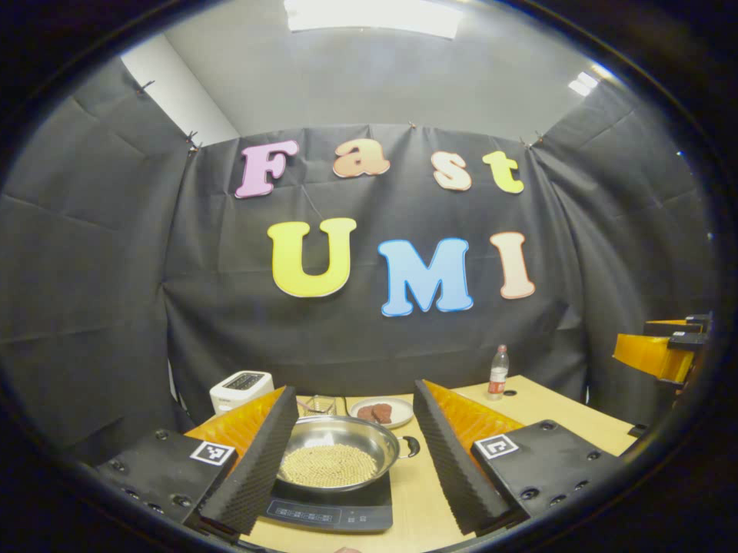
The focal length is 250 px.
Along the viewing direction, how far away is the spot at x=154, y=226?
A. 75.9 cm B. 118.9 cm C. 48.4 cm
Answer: A
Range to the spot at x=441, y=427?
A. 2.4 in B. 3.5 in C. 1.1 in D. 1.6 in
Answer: B
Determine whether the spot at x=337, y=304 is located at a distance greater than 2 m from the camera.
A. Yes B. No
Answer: B
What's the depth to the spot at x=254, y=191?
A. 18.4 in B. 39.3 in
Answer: B
